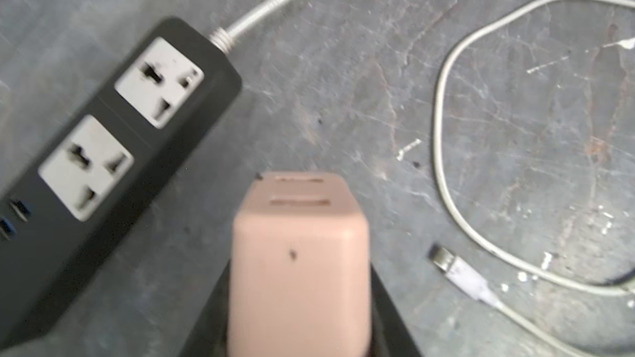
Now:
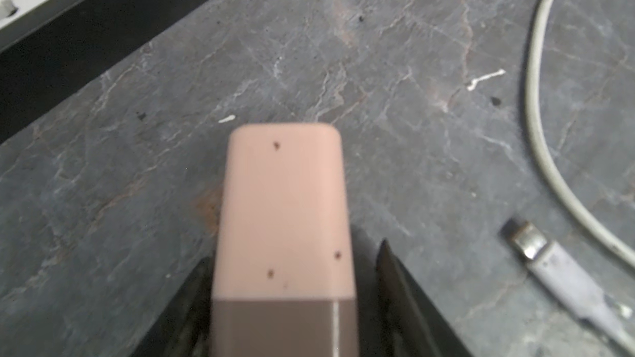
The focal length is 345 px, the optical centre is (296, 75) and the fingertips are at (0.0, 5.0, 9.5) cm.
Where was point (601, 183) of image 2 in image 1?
[486, 208]
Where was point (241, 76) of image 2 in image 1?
[246, 184]
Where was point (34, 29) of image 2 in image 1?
[111, 206]
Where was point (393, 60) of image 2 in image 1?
[346, 149]
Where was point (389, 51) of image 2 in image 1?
[342, 142]
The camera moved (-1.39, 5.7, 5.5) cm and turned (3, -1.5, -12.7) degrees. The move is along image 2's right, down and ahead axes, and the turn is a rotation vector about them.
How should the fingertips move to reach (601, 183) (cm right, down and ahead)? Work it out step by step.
Match in image 1: (486, 208)
Lens distortion: small
With the camera's turn undone = (486, 208) rotated by (-3, 1.5, 12.7) degrees = (465, 273)
Disparity in x = 465 - 601 = -136 px
Pixels from centre = 465 - 296 = 169 px
Depth = (focal length * move right - pixels from centre * move ahead) / disparity = (345 * (-1.39) - 169 * 5.5) / (-136) = (-479.55 - 929.5) / (-136) = -1409.05 / (-136) = 10.4 cm
Right of the camera ≈ 9.2 cm
Down from the camera ≈ 3.1 cm
From the fingertips = (right, down, depth) - fingertips = (9.2, 3.1, 10.4) - (0.0, 5.0, 9.5) = (9.2, -1.9, 0.9) cm
Between the fingers? no
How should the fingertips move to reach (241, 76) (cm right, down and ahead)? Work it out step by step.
Match in image 1: (246, 184)
Lens distortion: small
With the camera's turn undone = (246, 184) rotated by (-3, 1.5, 12.7) degrees = (229, 191)
Disparity in y = 191 - 76 = 115 px
Pixels from centre = 191 - 75 = 116 px
Depth = (focal length * move down - pixels from centre * move ahead) / disparity = (345 * 5.7 - 116 * 5.5) / 115 = (1966.5 - 638) / 115 = 1328.5 / 115 = 11.6 cm
Right of the camera = (x - centre x) * depth / focal length = (241 - 296) * 11.6 / 345 = -1.8 cm
Down from the camera = (y - centre y) * depth / focal length = (76 - 75) * 11.6 / 345 = 0.0 cm
From the fingertips = (right, down, depth) - fingertips = (-1.8, 0.0, 11.6) - (0.0, 5.0, 9.5) = (-1.8, -5.0, 2.1) cm
Between the fingers? no
